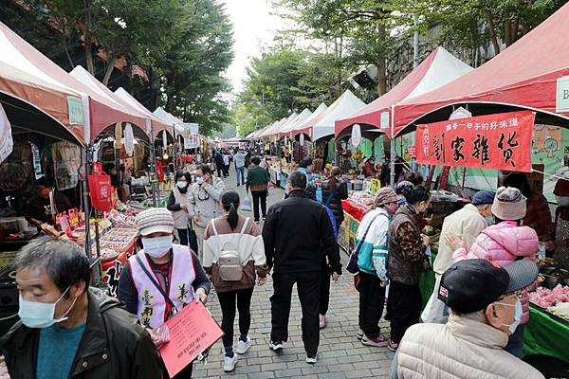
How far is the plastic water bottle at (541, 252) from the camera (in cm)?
452.3
